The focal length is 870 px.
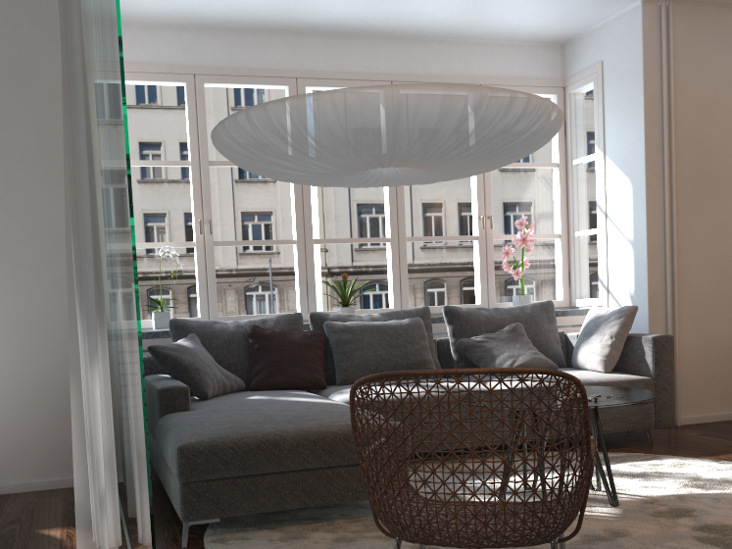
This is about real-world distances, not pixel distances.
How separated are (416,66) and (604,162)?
4.88ft

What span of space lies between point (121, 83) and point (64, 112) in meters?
1.14

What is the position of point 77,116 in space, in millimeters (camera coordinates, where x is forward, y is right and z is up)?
(3016, -979, 533)

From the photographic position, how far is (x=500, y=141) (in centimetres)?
338

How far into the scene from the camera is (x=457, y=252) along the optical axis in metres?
55.5

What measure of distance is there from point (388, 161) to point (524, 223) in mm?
3074

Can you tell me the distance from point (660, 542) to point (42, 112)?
12.0 ft

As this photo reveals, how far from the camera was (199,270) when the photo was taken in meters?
5.80

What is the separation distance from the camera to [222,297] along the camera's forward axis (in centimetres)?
5977

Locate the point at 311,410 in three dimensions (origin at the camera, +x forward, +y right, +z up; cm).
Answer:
(388, -25, -61)

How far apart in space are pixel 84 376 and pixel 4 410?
1.84m

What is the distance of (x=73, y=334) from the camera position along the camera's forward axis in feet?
9.76

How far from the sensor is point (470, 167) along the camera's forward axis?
144 inches

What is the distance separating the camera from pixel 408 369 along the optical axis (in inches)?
208

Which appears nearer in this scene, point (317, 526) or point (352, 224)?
point (317, 526)

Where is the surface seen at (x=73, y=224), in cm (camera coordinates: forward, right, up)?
(300, -100, 17)

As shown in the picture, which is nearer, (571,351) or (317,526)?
(317,526)

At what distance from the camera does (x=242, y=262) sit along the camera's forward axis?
59.8 metres

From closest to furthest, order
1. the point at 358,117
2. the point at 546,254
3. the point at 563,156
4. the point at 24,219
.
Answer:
the point at 358,117, the point at 24,219, the point at 563,156, the point at 546,254

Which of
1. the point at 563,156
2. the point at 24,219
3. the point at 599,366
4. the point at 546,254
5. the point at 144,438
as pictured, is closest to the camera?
the point at 144,438

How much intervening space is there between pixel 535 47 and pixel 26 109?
375cm

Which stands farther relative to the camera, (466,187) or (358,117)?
(466,187)

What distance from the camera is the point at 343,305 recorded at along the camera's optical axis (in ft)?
19.4
